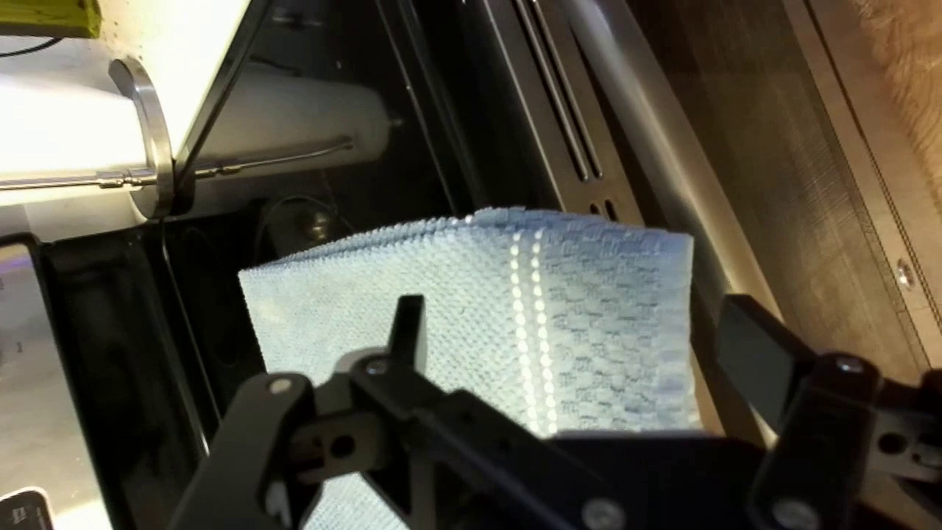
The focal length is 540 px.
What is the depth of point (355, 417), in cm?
11.1
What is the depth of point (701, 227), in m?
0.240
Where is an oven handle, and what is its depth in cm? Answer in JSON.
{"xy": [684, 169], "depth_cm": 24.1}
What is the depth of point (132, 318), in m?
0.644
